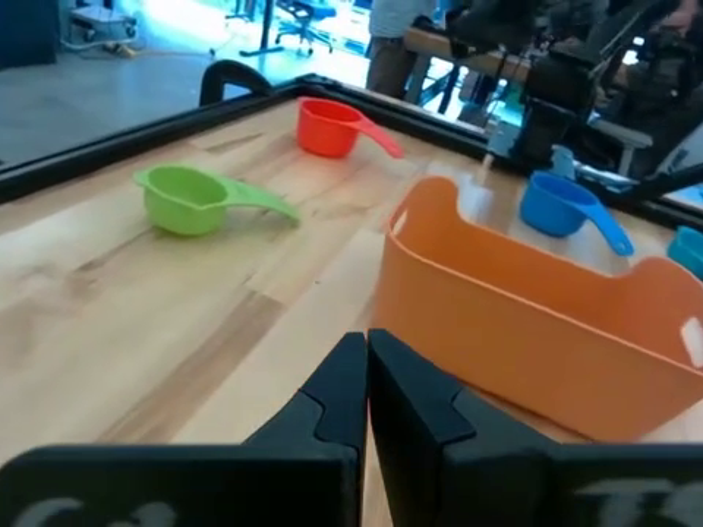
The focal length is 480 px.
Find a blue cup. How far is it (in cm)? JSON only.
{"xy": [558, 205], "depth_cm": 53.4}
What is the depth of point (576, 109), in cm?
61.4
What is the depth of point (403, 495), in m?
0.08
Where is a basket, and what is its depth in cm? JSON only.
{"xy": [555, 334], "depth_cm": 26.6}
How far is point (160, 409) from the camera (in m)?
0.25
